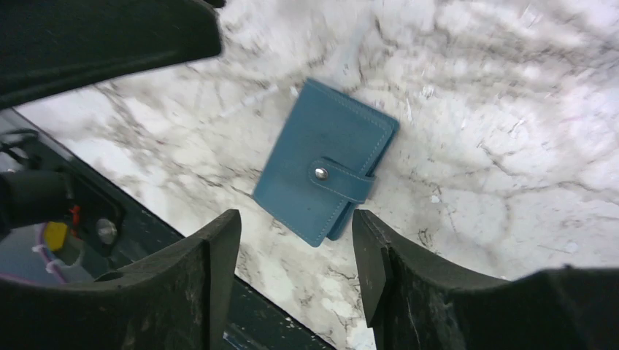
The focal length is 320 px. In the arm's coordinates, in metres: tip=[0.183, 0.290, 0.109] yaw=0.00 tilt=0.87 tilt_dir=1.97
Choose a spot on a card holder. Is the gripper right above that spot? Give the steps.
Card holder: pixel (336, 136)
Where the gripper would land: (349, 193)
Gap right in the picture ≈ -0.010 m
Gap up in the picture ≈ 0.040 m
Picture right, in the arm's axes = (cos(yaw), sin(yaw)) = (cos(0.00), sin(0.00)) = (1.000, 0.000)
Picture up, in the arm's axes = (-sin(yaw), cos(yaw)) = (0.000, 1.000)
Move = gap right × picture right + gap up × picture up = -0.010 × (1.000, 0.000) + 0.040 × (0.000, 1.000) = (-0.010, 0.040) m
Goal = tip + move = (0.183, 0.290) + (-0.010, 0.040) = (0.173, 0.330) m
Length of the move = √((-0.010)² + 0.040²) = 0.041 m
Lined up (within 0.02 m)? 0.041 ≥ 0.02, so no
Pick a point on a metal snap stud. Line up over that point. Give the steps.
Metal snap stud: pixel (321, 171)
Where the gripper would land: (349, 193)
Gap right in the picture ≈ -0.019 m
Gap up in the picture ≈ 0.015 m
Picture right, in the arm's axes = (cos(yaw), sin(yaw)) = (cos(0.00), sin(0.00)) = (1.000, 0.000)
Picture up, in the arm's axes = (-sin(yaw), cos(yaw)) = (0.000, 1.000)
Move = gap right × picture right + gap up × picture up = -0.019 × (1.000, 0.000) + 0.015 × (0.000, 1.000) = (-0.019, 0.015) m
Goal = tip + move = (0.183, 0.290) + (-0.019, 0.015) = (0.164, 0.305) m
Length of the move = √((-0.019)² + 0.015²) = 0.024 m
Already lined up (within 0.02 m)? 0.024 ≥ 0.02, so no
